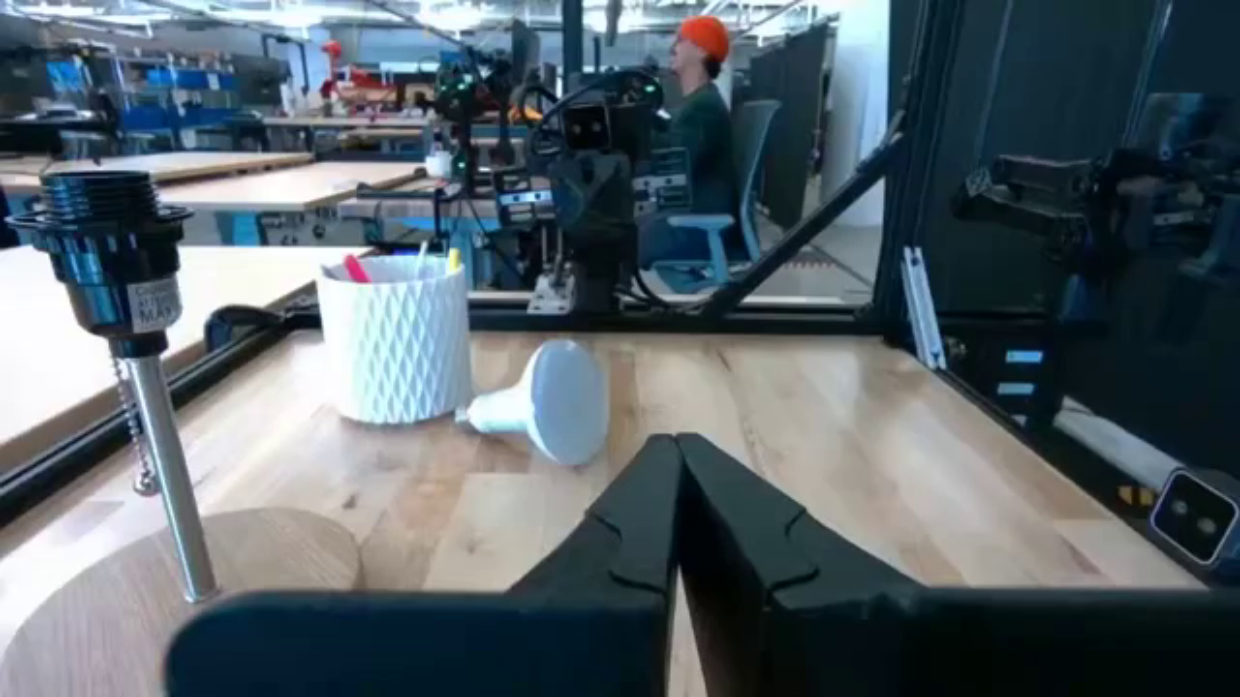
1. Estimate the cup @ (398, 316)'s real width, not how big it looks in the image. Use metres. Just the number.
0.113
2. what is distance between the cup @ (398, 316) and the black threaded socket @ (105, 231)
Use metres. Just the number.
0.264
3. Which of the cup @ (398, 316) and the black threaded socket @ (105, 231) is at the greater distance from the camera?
cup
